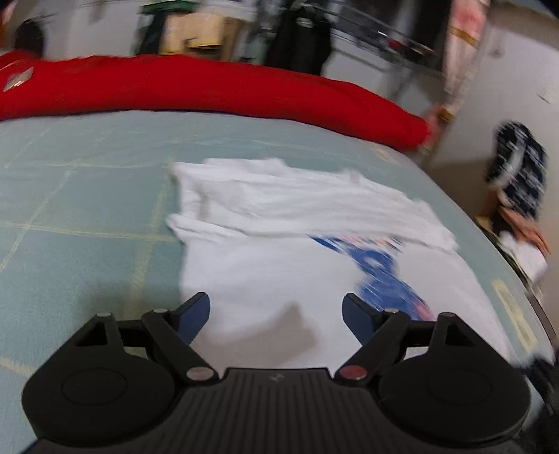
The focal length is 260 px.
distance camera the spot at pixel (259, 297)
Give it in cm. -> 20.1cm
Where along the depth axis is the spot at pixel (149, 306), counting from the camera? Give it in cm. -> 17.0cm
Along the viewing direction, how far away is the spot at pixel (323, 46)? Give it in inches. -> 61.2in
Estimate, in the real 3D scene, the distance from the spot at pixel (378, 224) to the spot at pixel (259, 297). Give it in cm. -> 20.5cm
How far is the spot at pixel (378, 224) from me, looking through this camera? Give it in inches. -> 12.9in
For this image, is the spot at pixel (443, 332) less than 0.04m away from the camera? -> no
